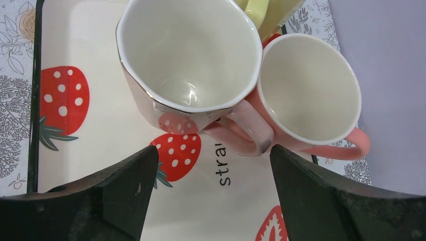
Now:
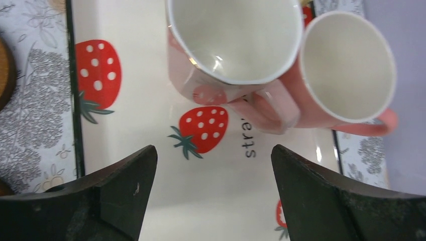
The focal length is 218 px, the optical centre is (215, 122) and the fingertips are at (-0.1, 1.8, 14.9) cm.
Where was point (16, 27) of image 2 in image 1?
out of view
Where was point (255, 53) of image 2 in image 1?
[220, 76]
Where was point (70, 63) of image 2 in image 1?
[32, 88]
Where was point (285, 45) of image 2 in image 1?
[248, 66]
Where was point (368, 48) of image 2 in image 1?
[331, 69]
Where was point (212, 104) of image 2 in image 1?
[182, 132]
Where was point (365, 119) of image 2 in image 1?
[335, 139]
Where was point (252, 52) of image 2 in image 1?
[218, 76]
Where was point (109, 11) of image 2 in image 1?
[81, 39]
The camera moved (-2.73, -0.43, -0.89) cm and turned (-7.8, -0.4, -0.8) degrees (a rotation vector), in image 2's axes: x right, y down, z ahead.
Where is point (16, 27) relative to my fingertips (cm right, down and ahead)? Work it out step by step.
Match in image 1: out of view, so can't triangulate
Depth by eye ≈ 19.5 cm
Right of the camera ≈ -18.0 cm
Down from the camera ≈ -8.6 cm
From the fingertips = (right, down, depth) − fingertips = (-18.0, -8.6, 19.5) − (-0.1, 1.8, 14.9) = (-17.9, -10.4, 4.6) cm
Between the fingers? no
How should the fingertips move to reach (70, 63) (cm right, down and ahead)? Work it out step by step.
Match in image 1: (32, 88)
Lens distortion: small
With the camera's turn undone = (32, 88) rotated by (7.8, 0.4, 0.8) degrees = (29, 54)
Shift in x = 29 − 70 = -41 px
Pixels from centre = 29 − 215 = -186 px
Depth = (focal length × move right − pixels from centre × move ahead) / shift = (218 × (-2.73) − (-186) × (-0.89)) / (-41) = (-595.14 − 165.54) / (-41) = -760.68 / (-41) = 18.6 cm
Right of the camera ≈ -12.5 cm
Down from the camera ≈ -5.2 cm
From the fingertips = (right, down, depth) − fingertips = (-12.5, -5.2, 18.6) − (-0.1, 1.8, 14.9) = (-12.4, -7.0, 3.7) cm
Between the fingers? no
